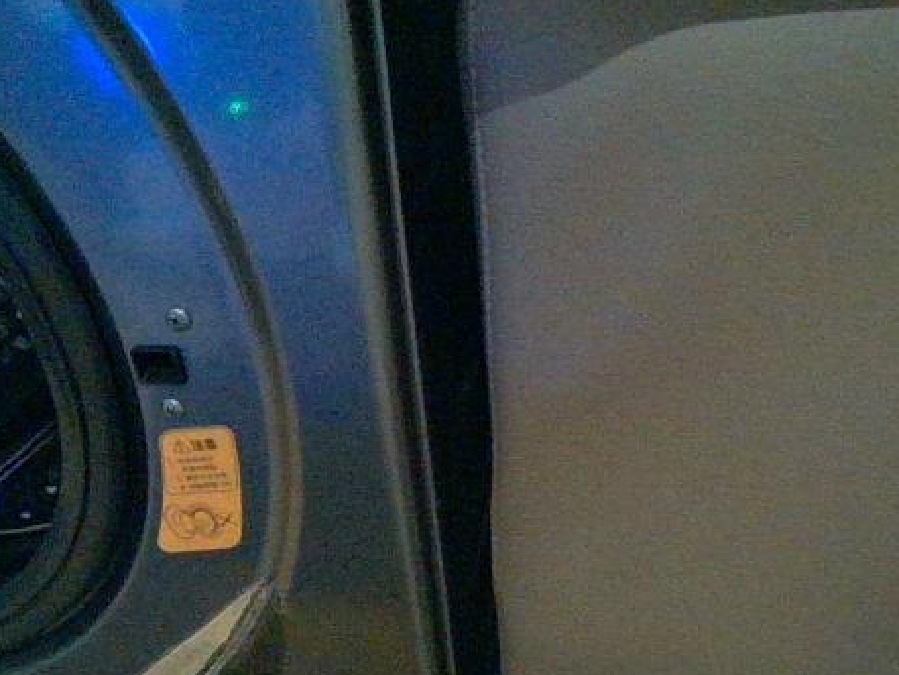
(1) Is the orange sticker less than 0.5 m from the gripper's fingertips? True or false?
Solution: True.
